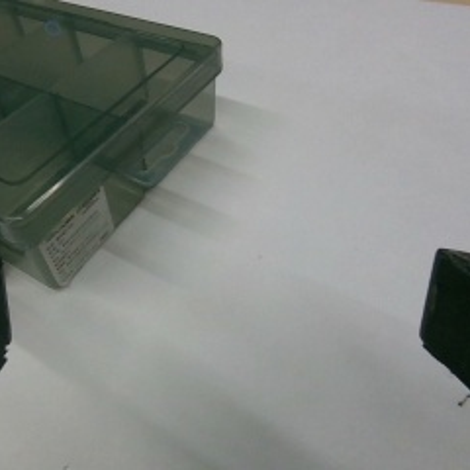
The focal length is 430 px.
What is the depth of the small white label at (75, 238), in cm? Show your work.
Physical size ≈ 3.4 cm
Edge pixels: (49, 268), (107, 204)
Size in pixels = √((107 − 49)² + (268 − 204)²) = 86 px
Depth = focal length × physical size / size in pixels = 430 × 3.4 / 86 = 17.0 cm
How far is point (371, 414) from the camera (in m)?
0.134
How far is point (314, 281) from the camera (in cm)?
16.5
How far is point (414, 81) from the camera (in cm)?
24.2
